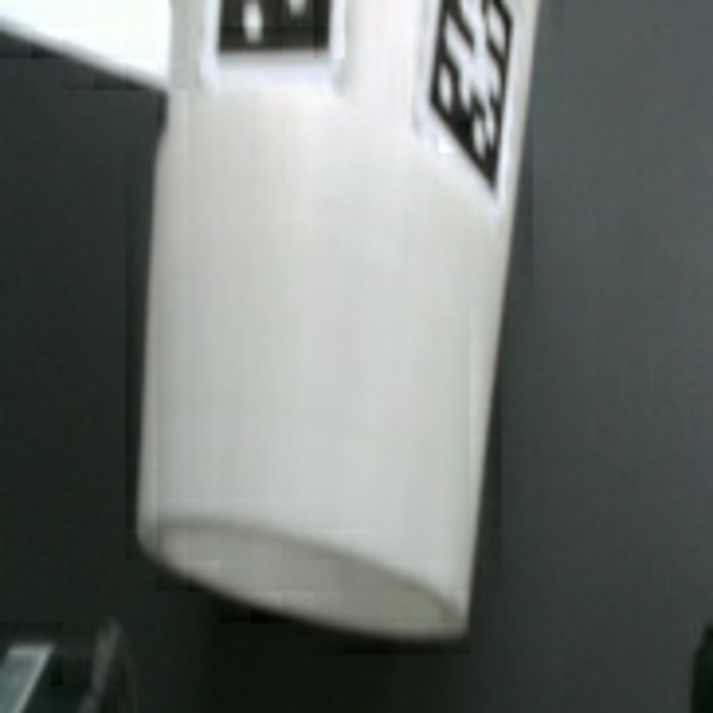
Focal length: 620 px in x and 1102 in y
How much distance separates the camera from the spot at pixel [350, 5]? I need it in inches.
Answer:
About 3.9 inches.
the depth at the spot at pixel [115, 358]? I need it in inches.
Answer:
About 6.6 inches.
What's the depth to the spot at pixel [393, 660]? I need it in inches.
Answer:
About 5.6 inches.
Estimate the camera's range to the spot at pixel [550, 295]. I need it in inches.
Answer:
About 6.5 inches.
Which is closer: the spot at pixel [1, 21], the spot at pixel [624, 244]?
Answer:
The spot at pixel [624, 244].
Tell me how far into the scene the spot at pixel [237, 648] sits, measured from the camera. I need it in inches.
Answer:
About 5.7 inches.
